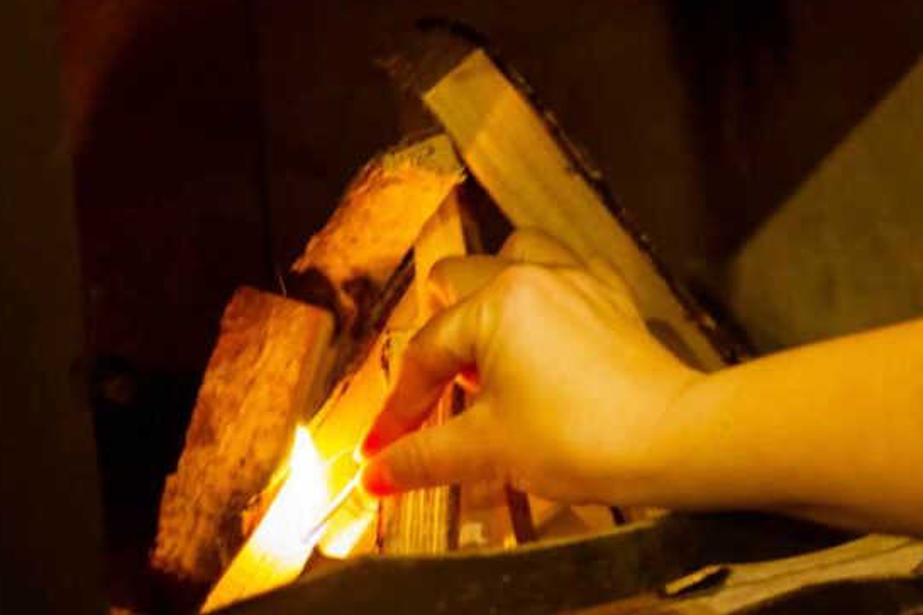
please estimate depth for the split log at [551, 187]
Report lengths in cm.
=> 108.3cm
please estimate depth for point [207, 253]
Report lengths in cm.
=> 127.0cm
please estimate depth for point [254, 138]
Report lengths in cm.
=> 126.9cm
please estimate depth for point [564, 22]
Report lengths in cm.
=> 131.4cm
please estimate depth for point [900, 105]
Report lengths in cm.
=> 122.5cm
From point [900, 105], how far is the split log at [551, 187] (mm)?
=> 244mm
